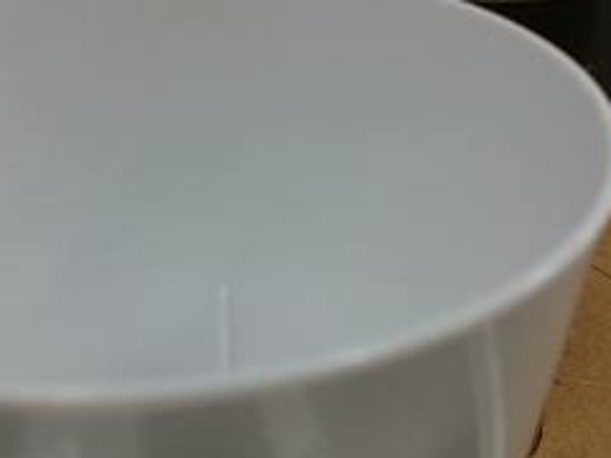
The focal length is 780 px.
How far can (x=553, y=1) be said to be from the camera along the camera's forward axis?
0.340 meters

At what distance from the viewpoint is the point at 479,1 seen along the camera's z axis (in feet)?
1.106

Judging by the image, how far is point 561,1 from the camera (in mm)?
341

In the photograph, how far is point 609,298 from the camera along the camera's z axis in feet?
2.080
